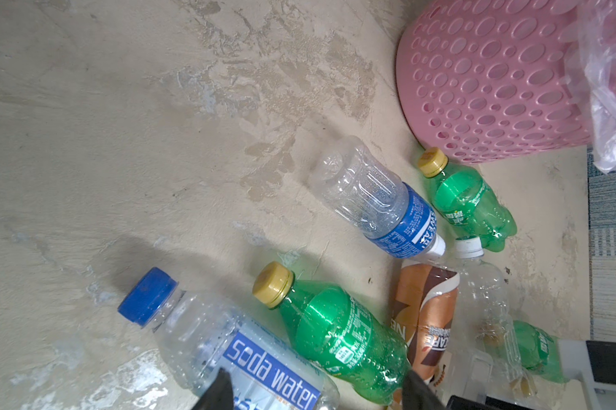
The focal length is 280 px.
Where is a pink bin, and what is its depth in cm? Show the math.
Pixel: (489, 105)
Edge pixels: (396, 74), (563, 65)
Span in the image = √((563 - 396)² + (74 - 65)²) = 167 px
Physical span ≈ 16.2 cm
Depth = focal length × physical span / span in the image = 280 × 16.2 / 167 = 27.2 cm
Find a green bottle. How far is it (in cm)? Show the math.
Pixel: (463, 199)
Edge pixels: (425, 151), (503, 248)
Span in the image = √((503 - 425)² + (248 - 151)²) = 124 px
Physical span ≈ 16.0 cm
Depth = focal length × physical span / span in the image = 280 × 16.0 / 124 = 36.1 cm
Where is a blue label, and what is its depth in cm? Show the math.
Pixel: (410, 238)
Edge pixels: (392, 255), (425, 200)
Span in the image = √((425 - 392)² + (255 - 200)²) = 64 px
Physical span ≈ 5.9 cm
Depth = focal length × physical span / span in the image = 280 × 5.9 / 64 = 25.8 cm
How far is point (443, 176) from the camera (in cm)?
33.6
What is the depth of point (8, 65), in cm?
17.5
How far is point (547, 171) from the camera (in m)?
0.572
